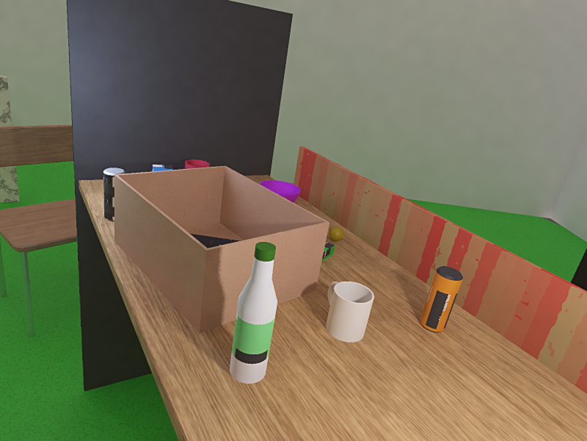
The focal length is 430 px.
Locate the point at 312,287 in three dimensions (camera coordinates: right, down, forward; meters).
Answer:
(0.044, 0.149, 0.957)

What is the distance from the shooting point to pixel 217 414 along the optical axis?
2.023 ft

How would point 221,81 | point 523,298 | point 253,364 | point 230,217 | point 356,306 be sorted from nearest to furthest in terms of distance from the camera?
point 253,364 < point 356,306 < point 523,298 < point 230,217 < point 221,81

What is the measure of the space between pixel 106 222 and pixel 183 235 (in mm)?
466

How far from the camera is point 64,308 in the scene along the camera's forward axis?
2.13 metres

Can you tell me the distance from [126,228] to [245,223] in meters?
0.30

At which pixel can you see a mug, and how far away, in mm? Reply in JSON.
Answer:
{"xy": [348, 313], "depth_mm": 792}

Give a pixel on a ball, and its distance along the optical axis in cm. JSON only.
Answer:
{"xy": [336, 234], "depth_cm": 120.8}

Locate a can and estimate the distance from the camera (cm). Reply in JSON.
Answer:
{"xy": [441, 298], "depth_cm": 85.7}

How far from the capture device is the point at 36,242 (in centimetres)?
178.2

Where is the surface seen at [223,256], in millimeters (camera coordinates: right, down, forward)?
(-122, 63, 738)

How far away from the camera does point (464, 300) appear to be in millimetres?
1160

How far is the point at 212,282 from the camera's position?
0.74 m

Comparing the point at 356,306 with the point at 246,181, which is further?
the point at 246,181

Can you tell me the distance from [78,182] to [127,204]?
53.8 centimetres

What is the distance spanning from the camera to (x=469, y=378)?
77.5cm

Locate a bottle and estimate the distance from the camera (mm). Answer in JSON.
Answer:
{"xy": [254, 319], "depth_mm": 632}

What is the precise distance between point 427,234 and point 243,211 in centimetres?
54.4

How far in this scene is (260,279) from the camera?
62.2 centimetres

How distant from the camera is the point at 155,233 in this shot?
849 millimetres

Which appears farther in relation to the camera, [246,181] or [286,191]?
[286,191]
